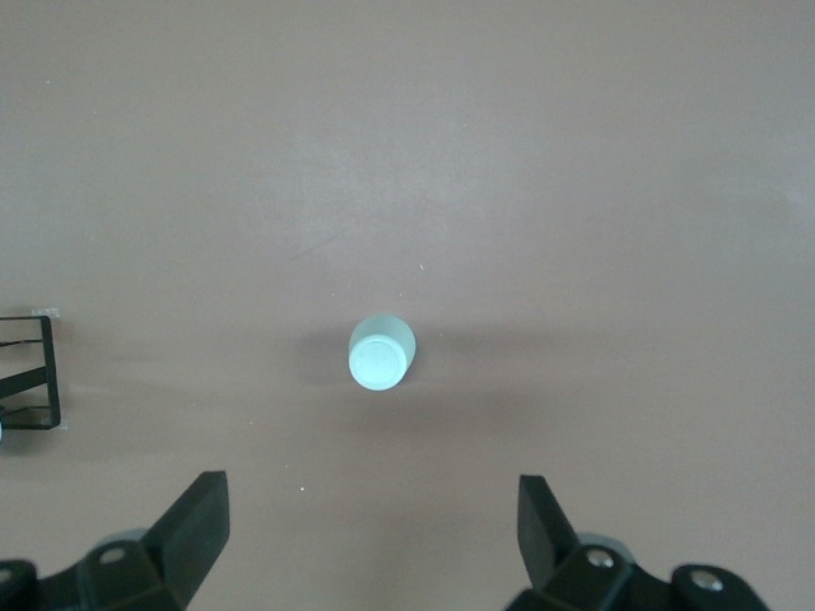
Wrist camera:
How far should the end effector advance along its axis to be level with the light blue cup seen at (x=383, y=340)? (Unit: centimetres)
About 31.9 centimetres
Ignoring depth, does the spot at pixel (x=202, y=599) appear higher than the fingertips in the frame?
No
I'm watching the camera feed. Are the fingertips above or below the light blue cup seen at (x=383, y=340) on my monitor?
Below
